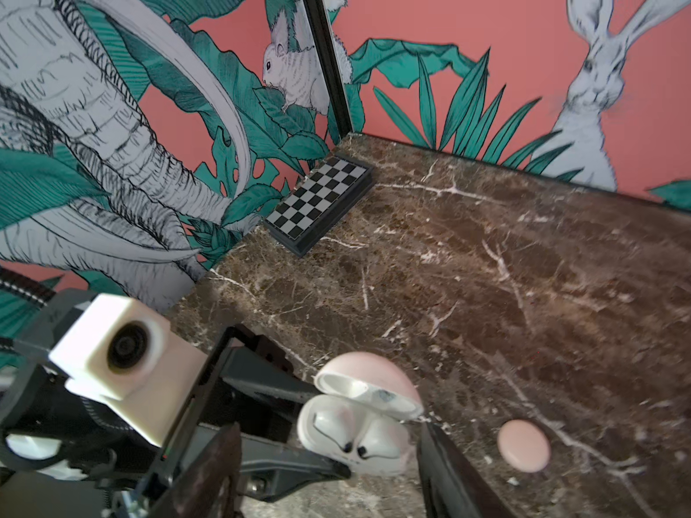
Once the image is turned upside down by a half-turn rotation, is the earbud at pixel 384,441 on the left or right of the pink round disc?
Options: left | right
right
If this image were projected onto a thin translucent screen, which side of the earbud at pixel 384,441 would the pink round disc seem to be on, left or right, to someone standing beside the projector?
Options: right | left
right
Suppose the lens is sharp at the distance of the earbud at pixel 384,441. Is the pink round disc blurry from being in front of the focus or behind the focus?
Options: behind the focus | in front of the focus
behind the focus
